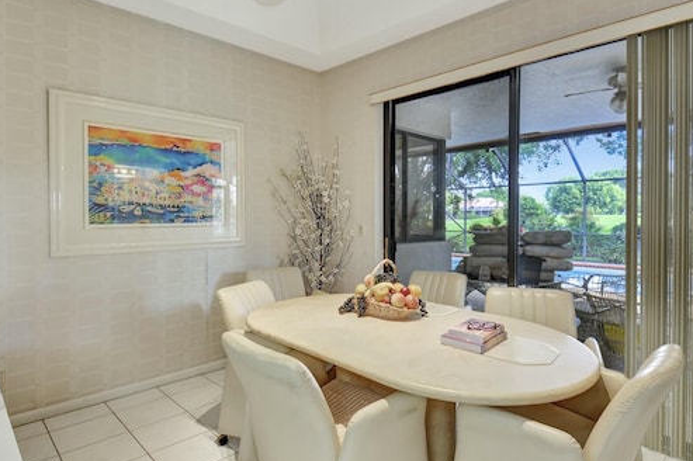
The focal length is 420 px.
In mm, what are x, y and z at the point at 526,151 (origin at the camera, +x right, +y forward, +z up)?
(1311, 2933, 574)

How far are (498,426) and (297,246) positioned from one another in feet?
10.2

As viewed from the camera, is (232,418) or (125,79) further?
(125,79)

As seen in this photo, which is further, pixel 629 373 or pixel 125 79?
pixel 125 79

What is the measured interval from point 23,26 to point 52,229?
4.22ft

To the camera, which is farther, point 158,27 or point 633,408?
point 158,27

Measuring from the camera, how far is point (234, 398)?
244cm

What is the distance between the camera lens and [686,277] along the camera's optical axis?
6.95ft

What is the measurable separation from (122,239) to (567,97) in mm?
3366

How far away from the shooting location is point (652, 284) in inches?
87.8

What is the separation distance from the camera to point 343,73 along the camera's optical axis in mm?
4175

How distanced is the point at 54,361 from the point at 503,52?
3754mm

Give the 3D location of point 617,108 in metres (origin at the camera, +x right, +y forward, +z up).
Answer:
(1.75, 2.57, 0.78)

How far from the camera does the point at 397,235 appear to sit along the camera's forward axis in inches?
153

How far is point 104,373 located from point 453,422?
2.64 m

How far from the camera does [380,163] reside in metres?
3.94

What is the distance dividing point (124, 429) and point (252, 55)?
10.2 feet

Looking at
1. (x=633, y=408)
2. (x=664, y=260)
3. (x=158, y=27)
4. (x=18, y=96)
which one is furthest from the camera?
(x=158, y=27)

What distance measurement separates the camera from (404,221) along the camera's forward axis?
3.85m

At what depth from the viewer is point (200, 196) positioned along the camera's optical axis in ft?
11.7

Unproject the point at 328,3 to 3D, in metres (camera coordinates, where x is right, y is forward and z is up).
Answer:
(-0.14, 3.50, 1.88)

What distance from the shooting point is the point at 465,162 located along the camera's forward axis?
3309 millimetres

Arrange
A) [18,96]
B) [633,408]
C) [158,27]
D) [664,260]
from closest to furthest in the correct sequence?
[633,408] → [664,260] → [18,96] → [158,27]
